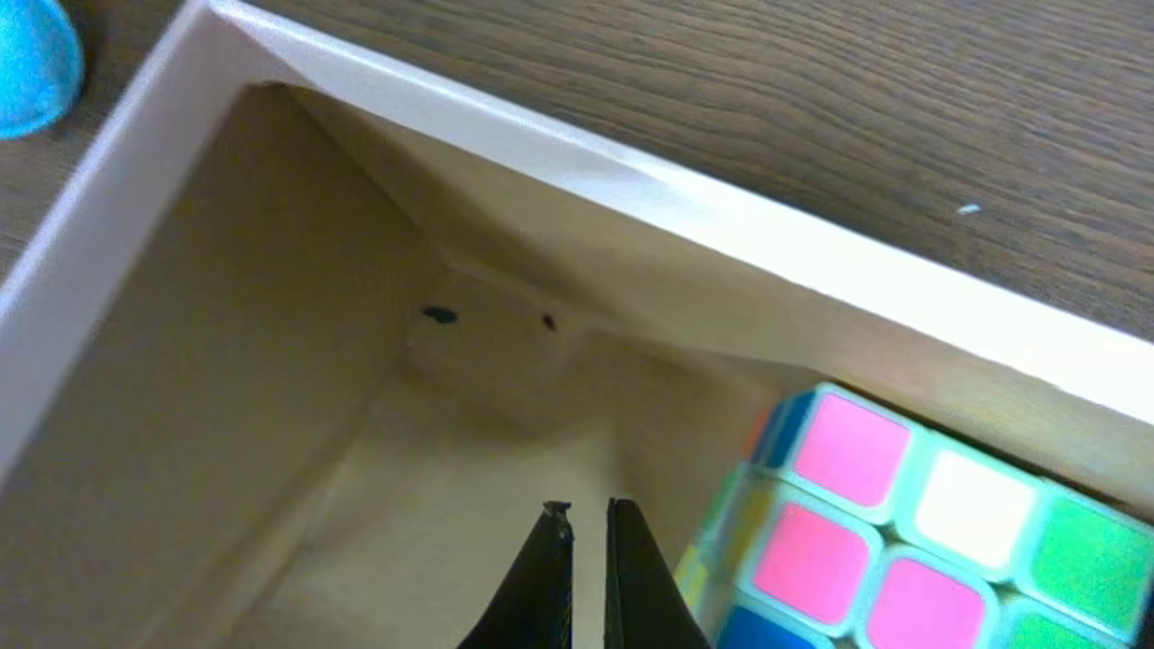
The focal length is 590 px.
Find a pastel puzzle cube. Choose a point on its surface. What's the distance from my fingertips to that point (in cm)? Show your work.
Where the fingertips would meet: at (570, 537), depth ~ 9.5 cm
Pastel puzzle cube: at (1088, 568), depth ~ 10.4 cm
Ahead = object depth - fingertip depth = 10.4 - 9.5 = 0.9 cm
Right of the fingertips ~ 9.3 cm
Down from the fingertips ~ 0.9 cm
Distance = sqrt(ahead**2 + right**2 + down**2) = sqrt(0.9**2 + 9.3**2 + 0.9**2) = 9.4 cm
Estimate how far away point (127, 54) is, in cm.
20.3
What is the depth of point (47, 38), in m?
0.180
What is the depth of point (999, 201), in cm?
16.4
